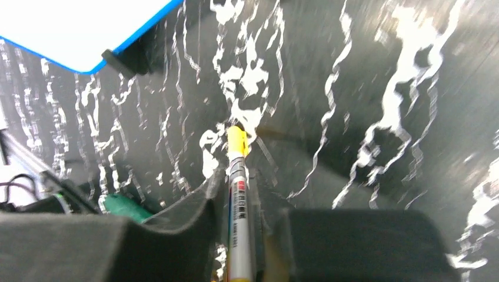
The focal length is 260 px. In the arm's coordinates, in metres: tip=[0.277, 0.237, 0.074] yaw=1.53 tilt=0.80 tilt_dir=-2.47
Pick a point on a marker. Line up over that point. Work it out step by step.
Marker: at (237, 167)
Where the gripper would land: (237, 173)
Gap right in the picture ≈ -0.005 m
Gap up in the picture ≈ 0.000 m
Picture right, in the arm's axes = (cos(yaw), sin(yaw)) = (cos(1.53), sin(1.53)) = (0.041, 0.999)
Picture up, in the arm's axes = (-sin(yaw), cos(yaw)) = (-0.999, 0.041)
Move = gap right × picture right + gap up × picture up = -0.005 × (0.041, 0.999) + 0.000 × (-0.999, 0.041) = (0.000, -0.005) m
Target = tip + move = (0.277, 0.237) + (0.000, -0.005) = (0.277, 0.232) m
Distance to move = √(0.000² + (-0.005)²) = 0.005 m
Lined up to begin with (within 0.02 m)? 0.005 < 0.02, so yes
